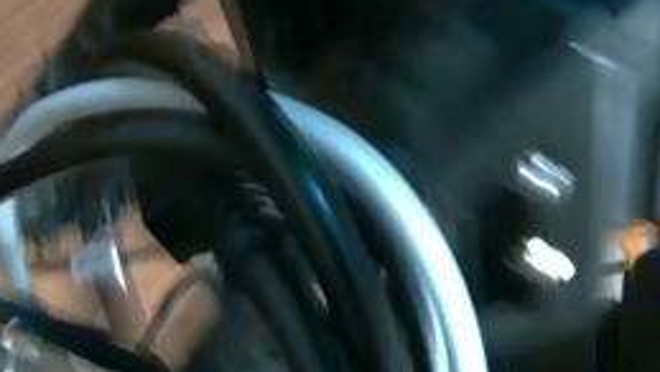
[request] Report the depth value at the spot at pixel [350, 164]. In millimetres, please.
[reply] 87 millimetres.
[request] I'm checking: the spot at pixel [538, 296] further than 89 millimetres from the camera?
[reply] Yes.
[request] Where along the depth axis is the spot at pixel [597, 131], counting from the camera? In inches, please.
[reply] 4.1 inches.
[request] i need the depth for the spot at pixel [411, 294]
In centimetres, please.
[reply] 8.2 centimetres.
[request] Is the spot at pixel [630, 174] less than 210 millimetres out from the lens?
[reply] Yes.
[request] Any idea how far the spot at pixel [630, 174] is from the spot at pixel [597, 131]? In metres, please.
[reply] 0.014 metres.
